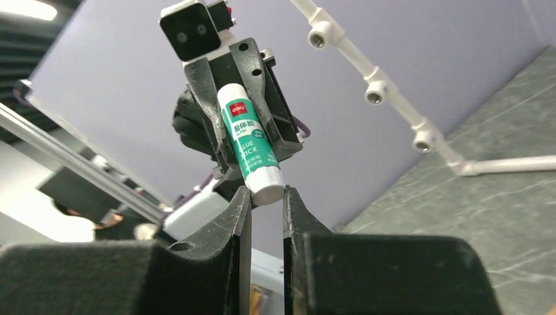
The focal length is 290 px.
### For a two-finger grasp, how wide is the green glue stick (centimetres)? Number only.
1.8

